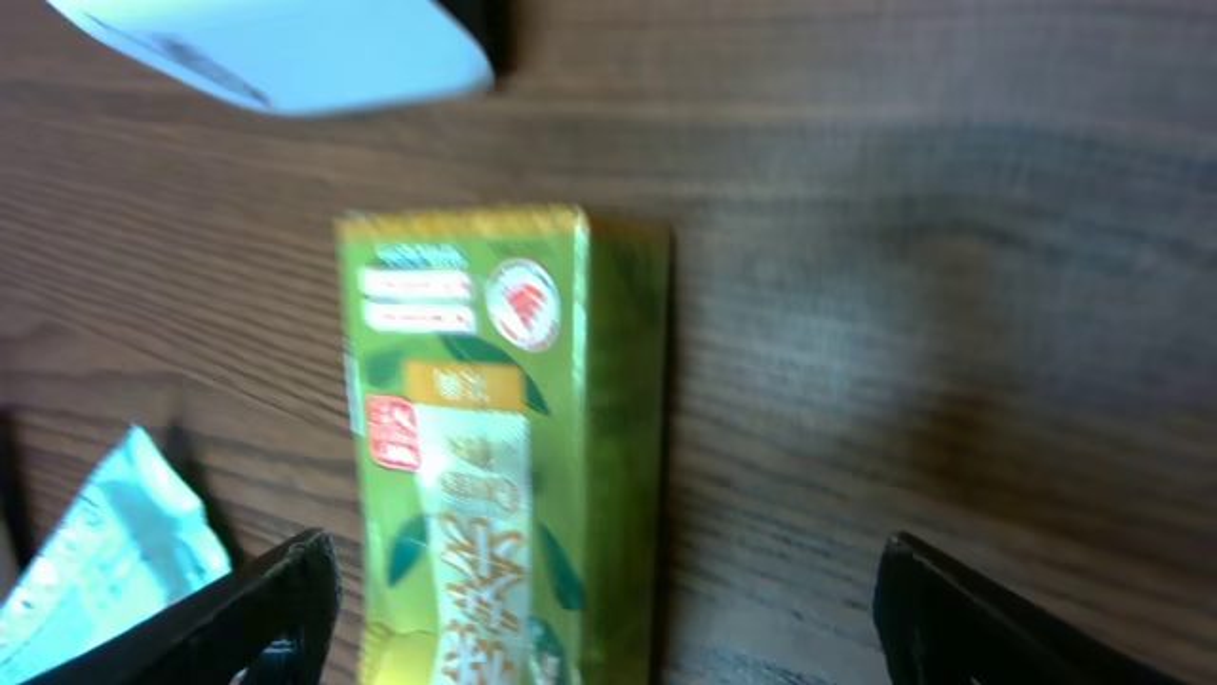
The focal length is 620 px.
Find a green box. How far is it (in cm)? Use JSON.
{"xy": [504, 301], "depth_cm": 10.4}
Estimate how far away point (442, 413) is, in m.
0.112
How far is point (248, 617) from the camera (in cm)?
7.3
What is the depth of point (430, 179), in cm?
15.5
